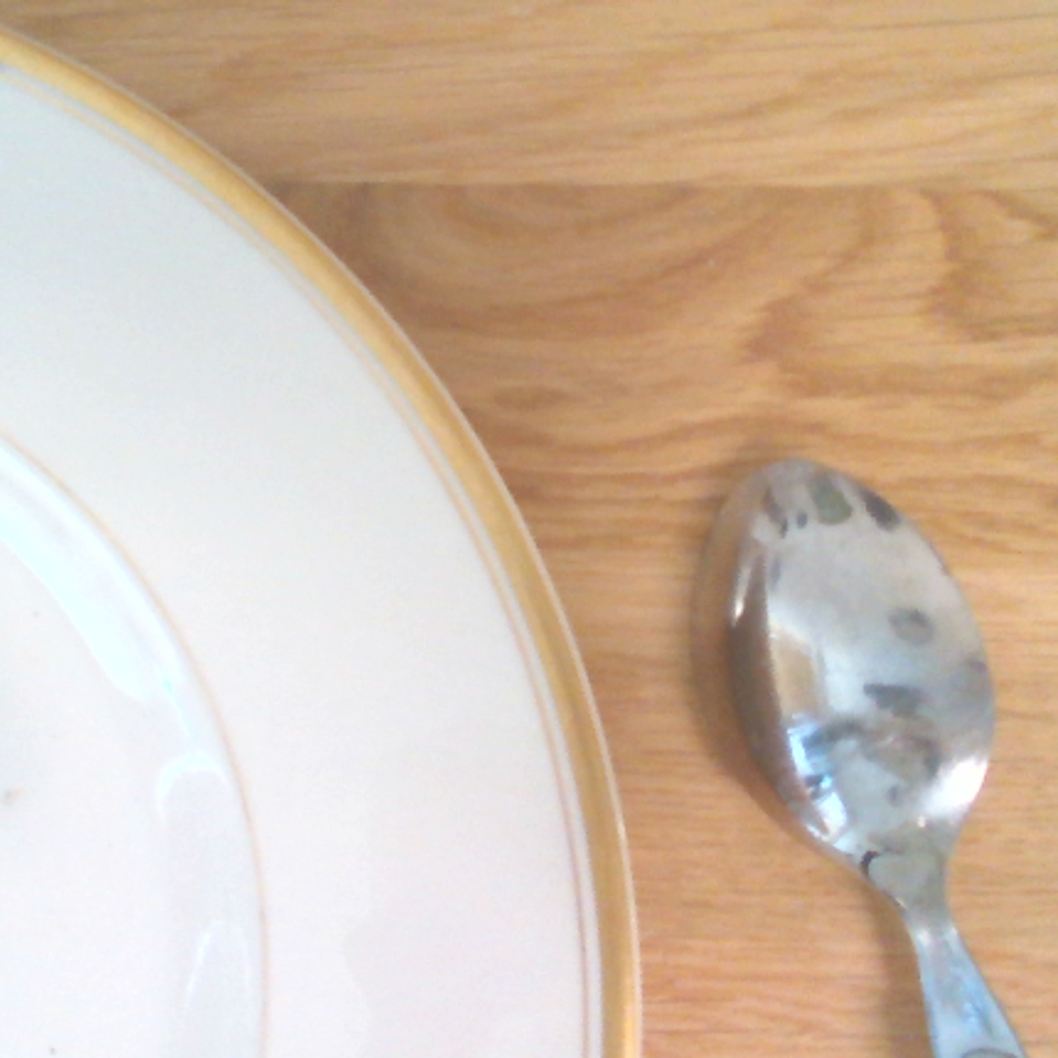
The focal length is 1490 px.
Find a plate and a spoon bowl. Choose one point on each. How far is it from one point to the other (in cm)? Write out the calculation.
Plate: at (345, 655), depth ≈ 17.8 cm
Spoon bowl: at (850, 668), depth ≈ 18.3 cm
Offset across the image ≈ 6.2 cm
Depth offset = 18.3 - 17.8 = 0.5 cm
Total distance = √(offset across the image² + depth offset²) = √(6.2² + 0.5²) = 6.2 cm
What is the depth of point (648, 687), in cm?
19.7
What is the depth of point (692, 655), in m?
0.197
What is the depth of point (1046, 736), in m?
0.195
